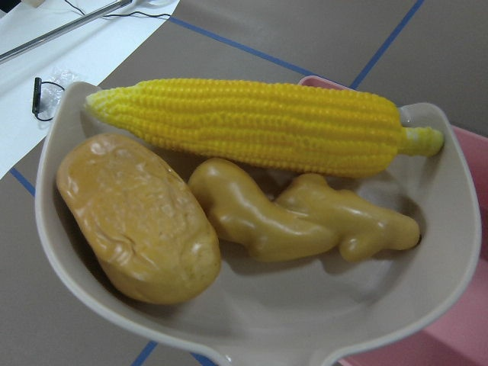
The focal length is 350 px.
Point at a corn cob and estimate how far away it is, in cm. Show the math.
Pixel: (300, 129)
Opposite edges: (86, 104), (442, 144)
Apparent size = √((442 − 86)² + (144 − 104)²) = 358 px
Actual size ≈ 19.1 cm
Depth = focal length × actual size / apparent size = 350 × 19.1 / 358 = 18.7 cm
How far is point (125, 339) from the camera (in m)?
0.423
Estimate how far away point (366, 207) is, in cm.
17.5
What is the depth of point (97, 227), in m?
0.141
